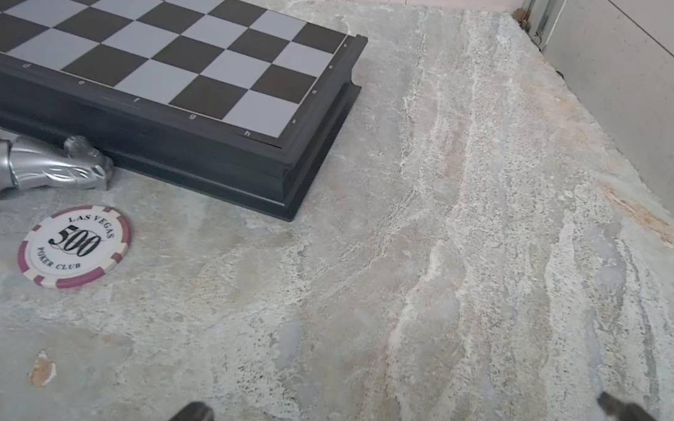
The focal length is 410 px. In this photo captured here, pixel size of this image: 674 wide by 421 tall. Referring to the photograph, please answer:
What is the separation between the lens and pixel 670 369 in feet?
0.590

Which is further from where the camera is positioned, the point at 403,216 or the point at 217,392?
the point at 403,216

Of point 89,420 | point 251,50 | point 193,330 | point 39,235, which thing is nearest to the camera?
point 89,420

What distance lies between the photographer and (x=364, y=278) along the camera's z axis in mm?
204

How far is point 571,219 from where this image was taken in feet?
0.777

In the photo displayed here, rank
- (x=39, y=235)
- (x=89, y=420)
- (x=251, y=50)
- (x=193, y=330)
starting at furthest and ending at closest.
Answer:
1. (x=251, y=50)
2. (x=39, y=235)
3. (x=193, y=330)
4. (x=89, y=420)

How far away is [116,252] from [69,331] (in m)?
0.035

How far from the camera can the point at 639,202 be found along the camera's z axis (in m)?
0.250

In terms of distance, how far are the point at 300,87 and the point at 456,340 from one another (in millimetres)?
149

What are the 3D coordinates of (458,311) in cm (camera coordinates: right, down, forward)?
(6.0, 4.6, 19.5)

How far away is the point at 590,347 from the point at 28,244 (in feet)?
0.856

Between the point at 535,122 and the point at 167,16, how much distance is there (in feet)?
0.855

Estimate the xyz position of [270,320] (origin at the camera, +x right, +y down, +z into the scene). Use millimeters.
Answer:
(-27, 45, 189)

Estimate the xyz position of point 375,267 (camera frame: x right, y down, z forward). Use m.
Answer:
(0.020, 0.027, 0.208)

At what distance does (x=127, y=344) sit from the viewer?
0.180 m

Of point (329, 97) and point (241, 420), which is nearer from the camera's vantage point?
point (241, 420)

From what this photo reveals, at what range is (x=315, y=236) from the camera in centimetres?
21.7

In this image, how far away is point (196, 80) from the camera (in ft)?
0.746

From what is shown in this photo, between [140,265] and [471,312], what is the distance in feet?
0.506

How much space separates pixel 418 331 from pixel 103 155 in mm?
183

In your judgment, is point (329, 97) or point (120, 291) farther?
point (329, 97)

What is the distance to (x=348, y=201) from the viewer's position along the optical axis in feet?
0.764

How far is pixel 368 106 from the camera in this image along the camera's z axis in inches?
11.32
